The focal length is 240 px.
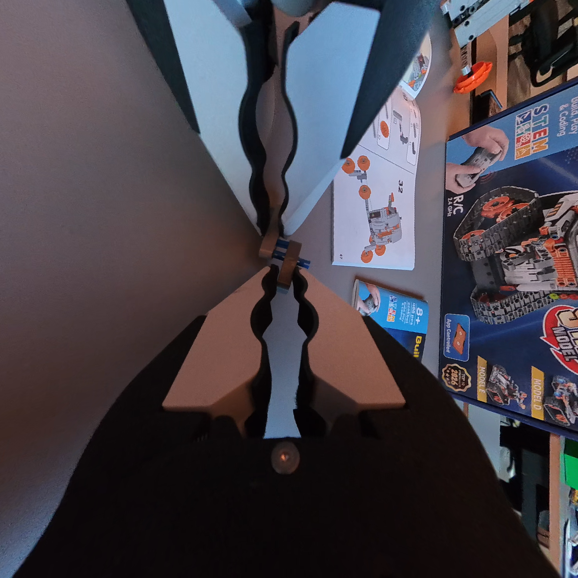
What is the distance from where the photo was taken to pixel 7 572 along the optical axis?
9.2 centimetres

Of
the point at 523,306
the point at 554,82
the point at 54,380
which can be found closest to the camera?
the point at 54,380

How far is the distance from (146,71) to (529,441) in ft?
6.370

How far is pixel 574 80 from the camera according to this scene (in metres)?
0.222

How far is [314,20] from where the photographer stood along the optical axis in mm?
69

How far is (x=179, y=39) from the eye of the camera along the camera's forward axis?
7.9 centimetres

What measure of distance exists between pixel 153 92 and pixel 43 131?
0.168ft

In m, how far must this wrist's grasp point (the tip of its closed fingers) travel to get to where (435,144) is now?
0.280

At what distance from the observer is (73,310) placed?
4.05 inches

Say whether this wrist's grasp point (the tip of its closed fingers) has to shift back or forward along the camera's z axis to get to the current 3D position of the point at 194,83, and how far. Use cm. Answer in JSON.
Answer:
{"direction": "back", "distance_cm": 6.5}

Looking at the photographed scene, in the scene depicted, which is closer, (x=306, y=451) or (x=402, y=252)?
(x=306, y=451)

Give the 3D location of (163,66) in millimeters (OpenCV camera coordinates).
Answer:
(-45, -79, 86)

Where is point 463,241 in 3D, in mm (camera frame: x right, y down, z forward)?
(206, -56, 286)

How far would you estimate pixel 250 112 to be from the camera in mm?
100

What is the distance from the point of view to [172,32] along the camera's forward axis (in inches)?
3.08

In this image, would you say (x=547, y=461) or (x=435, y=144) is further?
(x=547, y=461)

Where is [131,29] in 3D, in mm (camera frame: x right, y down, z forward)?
(-74, -122, 114)

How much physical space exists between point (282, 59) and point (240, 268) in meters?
0.096

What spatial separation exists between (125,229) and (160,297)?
0.114 ft

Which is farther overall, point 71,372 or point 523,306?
point 523,306

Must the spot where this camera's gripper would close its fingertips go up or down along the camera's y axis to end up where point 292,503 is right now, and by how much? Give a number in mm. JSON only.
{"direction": "down", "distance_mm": 52}

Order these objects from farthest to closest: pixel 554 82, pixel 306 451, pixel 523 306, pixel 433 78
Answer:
pixel 554 82, pixel 433 78, pixel 523 306, pixel 306 451

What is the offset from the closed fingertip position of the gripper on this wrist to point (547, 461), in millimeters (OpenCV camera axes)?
(1240, 841, 1008)

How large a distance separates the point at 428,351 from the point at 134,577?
0.317m

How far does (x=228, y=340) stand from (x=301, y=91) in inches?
3.49

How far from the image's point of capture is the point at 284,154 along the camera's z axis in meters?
0.165

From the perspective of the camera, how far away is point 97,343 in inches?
4.24
